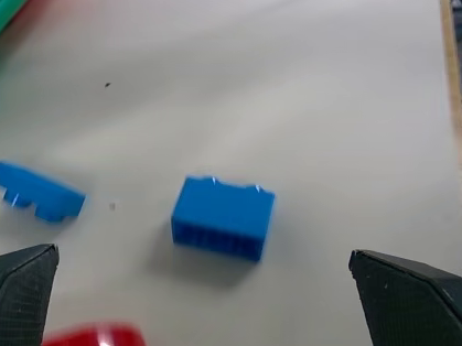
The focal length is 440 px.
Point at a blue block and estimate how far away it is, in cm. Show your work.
Location: (221, 217)
Opposite edges: (175, 205), (268, 226)
Span in pixels = √((268 - 175)² + (226 - 205)²) = 95 px
True span ≈ 3.3 cm
Distance from the camera = focal length · true span / span in pixels = 440 · 3.3 / 95 = 15.3 cm
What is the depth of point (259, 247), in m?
0.15
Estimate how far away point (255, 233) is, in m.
0.14
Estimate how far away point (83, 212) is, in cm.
17.7
